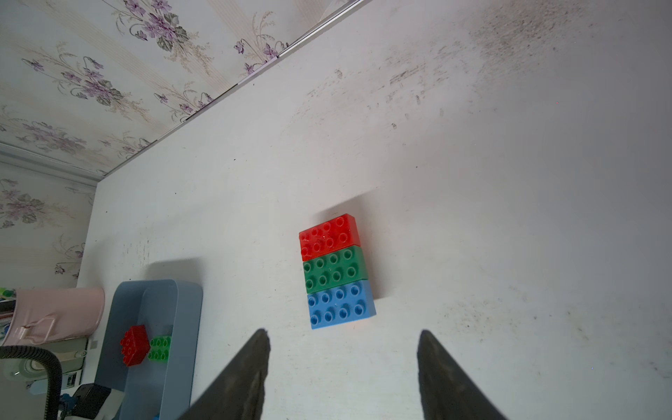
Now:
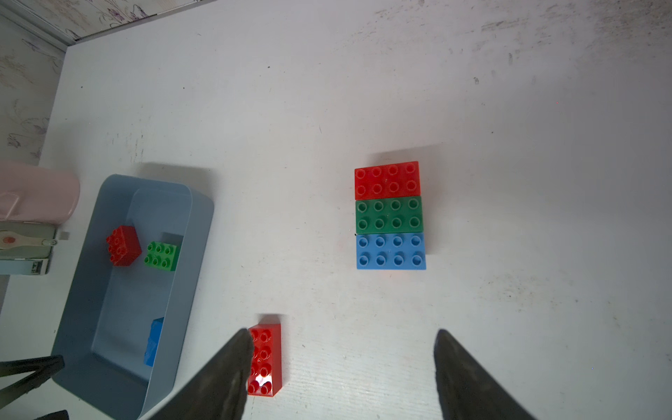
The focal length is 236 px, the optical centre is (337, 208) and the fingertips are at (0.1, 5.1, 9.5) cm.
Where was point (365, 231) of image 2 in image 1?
[313, 290]
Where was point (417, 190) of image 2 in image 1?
[349, 241]
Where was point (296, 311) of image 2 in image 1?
[278, 382]
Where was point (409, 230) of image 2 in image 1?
[348, 281]
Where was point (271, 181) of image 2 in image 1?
[244, 257]
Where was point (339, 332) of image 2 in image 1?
[317, 398]
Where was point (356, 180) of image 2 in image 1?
[301, 243]
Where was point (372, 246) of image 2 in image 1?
[320, 304]
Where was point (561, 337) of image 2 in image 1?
[530, 362]
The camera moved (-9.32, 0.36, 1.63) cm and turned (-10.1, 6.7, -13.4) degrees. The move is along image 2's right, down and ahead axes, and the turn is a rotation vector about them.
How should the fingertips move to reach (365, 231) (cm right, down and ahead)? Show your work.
Same point in image 1: (313, 290)
Lens distortion: small
Without the rotation = (313, 290) rotated by (10.1, -6.7, 13.4) degrees = (273, 237)
Disparity in x = 273 − 365 = -92 px
Pixels from centre = 273 − 337 = -64 px
Depth = (focal length × move right − pixels from centre × move ahead) / disparity = (236 × (-9.32) − (-64) × 1.63) / (-92) = (-2199.52 − (-104.32)) / (-92) = -2095.2 / (-92) = 22.8 cm
Right of the camera ≈ 2.8 cm
Down from the camera ≈ 2.1 cm
From the fingertips = (right, down, depth) − fingertips = (2.8, 2.1, 22.8) − (0.1, 5.1, 9.5) = (2.7, -3.0, 13.3) cm
Between the fingers? no
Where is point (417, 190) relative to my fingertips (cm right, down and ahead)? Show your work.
Same point in image 1: (349, 241)
Lens distortion: small
Without the rotation = (349, 241) rotated by (10.1, -6.7, 13.4) degrees = (318, 198)
Disparity in x = 318 − 417 = -99 px
Pixels from centre = 318 − 337 = -19 px
Depth = (focal length × move right − pixels from centre × move ahead) / disparity = (236 × (-9.32) − (-19) × 1.63) / (-99) = (-2199.52 − (-30.97)) / (-99) = -2168.55 / (-99) = 21.9 cm
Right of the camera ≈ 7.5 cm
Down from the camera ≈ -1.5 cm
From the fingertips = (right, down, depth) − fingertips = (7.5, -1.5, 21.9) − (0.1, 5.1, 9.5) = (7.4, -6.6, 12.4) cm
Between the fingers? no
